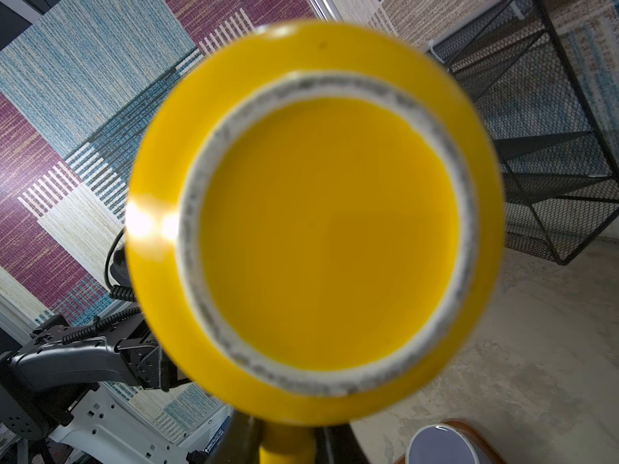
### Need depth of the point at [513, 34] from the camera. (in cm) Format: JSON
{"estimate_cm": 34.3}

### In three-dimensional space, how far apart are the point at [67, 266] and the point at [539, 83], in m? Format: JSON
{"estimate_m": 0.982}

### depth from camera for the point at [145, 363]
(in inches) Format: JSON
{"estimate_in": 9.2}

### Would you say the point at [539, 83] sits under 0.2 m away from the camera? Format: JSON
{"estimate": false}

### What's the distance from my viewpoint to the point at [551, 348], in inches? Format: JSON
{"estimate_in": 15.2}

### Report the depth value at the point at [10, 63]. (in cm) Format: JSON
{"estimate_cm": 49.5}

